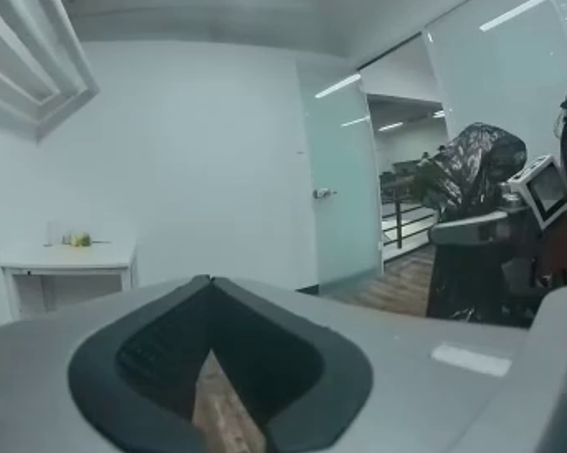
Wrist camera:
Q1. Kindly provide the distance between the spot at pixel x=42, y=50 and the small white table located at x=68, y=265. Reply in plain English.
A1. The distance from the spot at pixel x=42, y=50 to the small white table located at x=68, y=265 is 136 cm.

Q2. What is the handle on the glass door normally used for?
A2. It is used to open and close the door.

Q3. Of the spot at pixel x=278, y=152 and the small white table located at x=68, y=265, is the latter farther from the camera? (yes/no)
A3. no

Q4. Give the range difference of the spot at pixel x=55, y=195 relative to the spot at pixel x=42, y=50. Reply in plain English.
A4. The extra depth of the spot at pixel x=55, y=195 over the spot at pixel x=42, y=50 is 72 cm.

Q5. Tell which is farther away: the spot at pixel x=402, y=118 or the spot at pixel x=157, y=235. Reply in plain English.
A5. Of the spot at pixel x=402, y=118 and the spot at pixel x=157, y=235, the one sitting further away is the spot at pixel x=402, y=118.

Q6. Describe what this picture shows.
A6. A dark gripper on a grey body faces a white-walled room with a white table on the left, an open glass door, and something covered in shiny black plastic on the right.

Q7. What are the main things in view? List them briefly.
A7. gripper, white table, glass door, black plastic covering, railing

